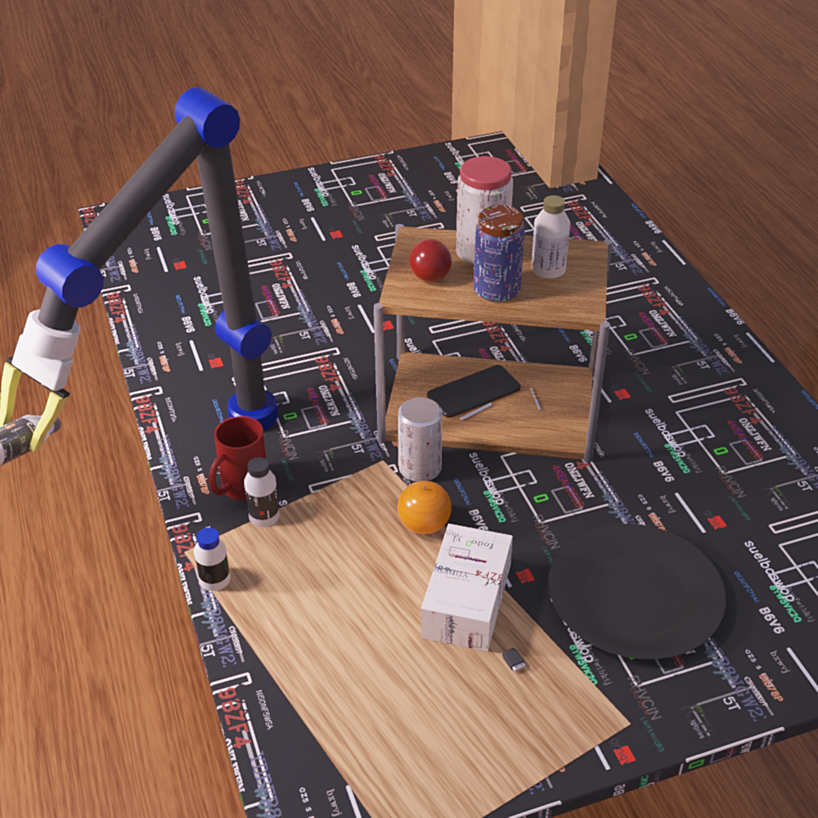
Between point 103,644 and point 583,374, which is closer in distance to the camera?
point 583,374

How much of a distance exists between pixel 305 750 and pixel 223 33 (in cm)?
364.4

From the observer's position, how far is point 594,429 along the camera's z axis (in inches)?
73.82

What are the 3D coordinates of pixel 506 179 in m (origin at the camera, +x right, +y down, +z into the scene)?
(0.141, -0.331, 1.770)

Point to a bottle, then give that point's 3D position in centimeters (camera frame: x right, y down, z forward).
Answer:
(550, 239), at (20.7, -24.7, 178.7)

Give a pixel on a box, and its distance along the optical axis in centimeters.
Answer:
(466, 587), 164.8 centimeters

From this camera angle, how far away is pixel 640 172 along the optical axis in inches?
151.72

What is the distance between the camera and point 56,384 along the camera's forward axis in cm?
162.1

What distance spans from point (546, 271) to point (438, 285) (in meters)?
0.162

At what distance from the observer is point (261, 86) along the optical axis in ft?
14.115

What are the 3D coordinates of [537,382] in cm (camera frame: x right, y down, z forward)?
(21.5, -4.4, 204.6)

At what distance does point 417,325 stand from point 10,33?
3.145 metres

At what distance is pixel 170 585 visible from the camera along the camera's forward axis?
2.601 metres

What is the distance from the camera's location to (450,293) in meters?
1.806

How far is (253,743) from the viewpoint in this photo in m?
1.544

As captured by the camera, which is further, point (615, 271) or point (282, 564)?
point (615, 271)

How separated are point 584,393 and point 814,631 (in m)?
0.551

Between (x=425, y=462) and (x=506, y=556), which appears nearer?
(x=506, y=556)

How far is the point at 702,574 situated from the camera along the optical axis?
1.731 metres
